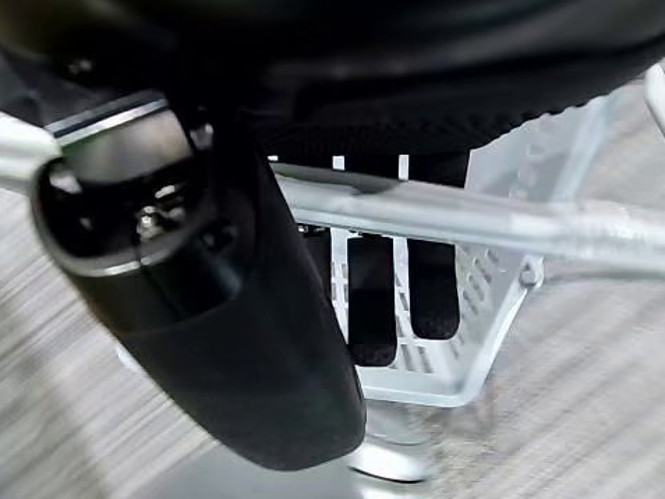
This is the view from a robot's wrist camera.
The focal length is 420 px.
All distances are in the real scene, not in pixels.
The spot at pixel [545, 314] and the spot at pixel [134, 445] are 0.65 m apart.
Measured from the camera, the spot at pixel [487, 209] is 0.11 m away.
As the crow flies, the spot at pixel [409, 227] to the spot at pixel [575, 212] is 0.04 m.
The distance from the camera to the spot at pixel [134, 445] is 0.63 m.
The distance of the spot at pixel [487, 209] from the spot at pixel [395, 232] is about 0.02 m.
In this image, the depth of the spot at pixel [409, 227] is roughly 0.11 m.
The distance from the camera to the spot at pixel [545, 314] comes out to 0.59 m.
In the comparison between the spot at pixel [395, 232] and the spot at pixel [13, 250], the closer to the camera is the spot at pixel [395, 232].
